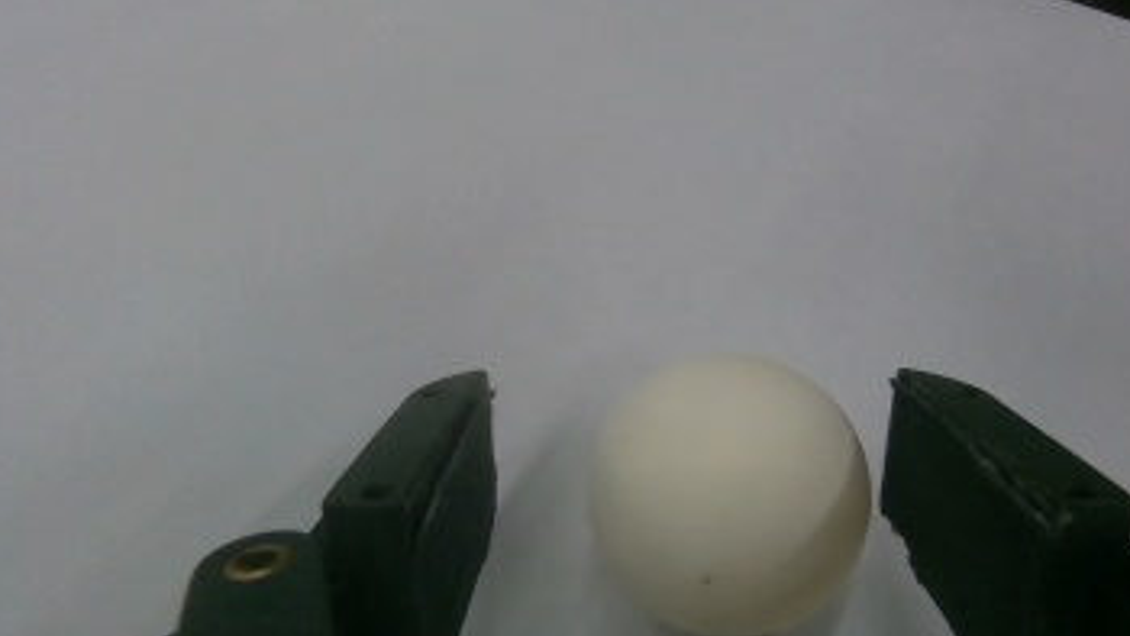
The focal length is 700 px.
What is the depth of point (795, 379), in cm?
9.7
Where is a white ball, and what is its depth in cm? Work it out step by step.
Location: (731, 492)
Edges: (592, 497), (870, 497)
Size in the image = 870 - 592 = 278 px
True size ≈ 3.7 cm
Distance = focal length · true size / size in the image = 700 · 3.7 / 278 = 9.3 cm
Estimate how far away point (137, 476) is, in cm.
11.6
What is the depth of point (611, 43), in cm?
21.6
